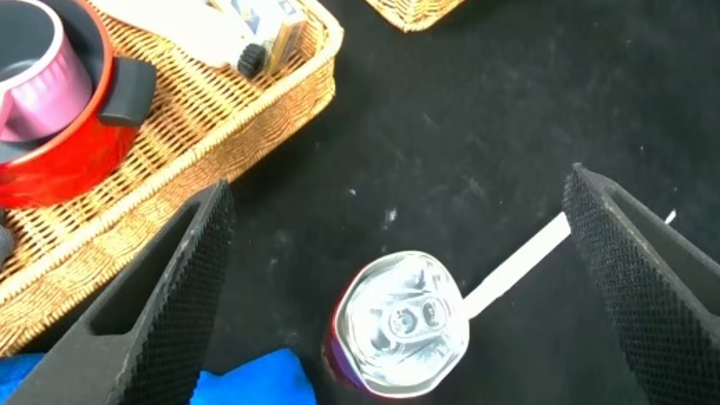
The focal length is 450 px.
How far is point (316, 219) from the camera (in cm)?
33.7
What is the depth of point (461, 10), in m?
0.430
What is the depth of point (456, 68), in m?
0.404
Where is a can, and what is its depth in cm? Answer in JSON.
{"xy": [396, 341], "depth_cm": 16.8}
